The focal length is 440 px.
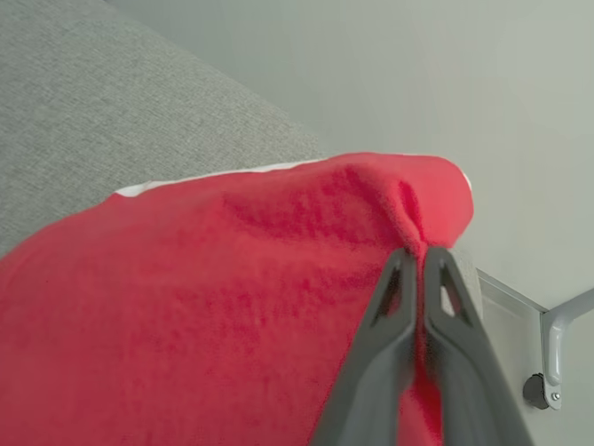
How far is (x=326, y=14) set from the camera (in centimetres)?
54.7

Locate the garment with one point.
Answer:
(190, 307)

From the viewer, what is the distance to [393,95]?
0.589m

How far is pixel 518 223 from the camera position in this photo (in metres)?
0.667

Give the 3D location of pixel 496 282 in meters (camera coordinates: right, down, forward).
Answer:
(0.380, 0.114, 0.785)

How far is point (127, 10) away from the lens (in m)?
0.647

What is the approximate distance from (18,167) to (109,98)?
0.230 ft

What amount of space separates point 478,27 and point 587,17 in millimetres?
122

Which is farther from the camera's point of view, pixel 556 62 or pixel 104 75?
pixel 556 62

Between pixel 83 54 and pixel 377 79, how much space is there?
37.8cm

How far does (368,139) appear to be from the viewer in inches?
25.76

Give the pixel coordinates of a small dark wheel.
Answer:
[536,390]

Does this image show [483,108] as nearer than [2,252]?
No

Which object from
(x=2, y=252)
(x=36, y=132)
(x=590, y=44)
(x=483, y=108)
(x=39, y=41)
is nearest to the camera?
(x=2, y=252)

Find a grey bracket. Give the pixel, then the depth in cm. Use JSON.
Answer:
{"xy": [554, 333], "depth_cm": 80.3}

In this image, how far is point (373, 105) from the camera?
61.2 cm

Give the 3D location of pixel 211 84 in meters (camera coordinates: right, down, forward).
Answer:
(-0.058, -0.100, 0.341)

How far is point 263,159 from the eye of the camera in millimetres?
320

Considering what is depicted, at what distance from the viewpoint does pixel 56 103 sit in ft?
0.882

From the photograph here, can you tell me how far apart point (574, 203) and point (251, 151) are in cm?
53.1
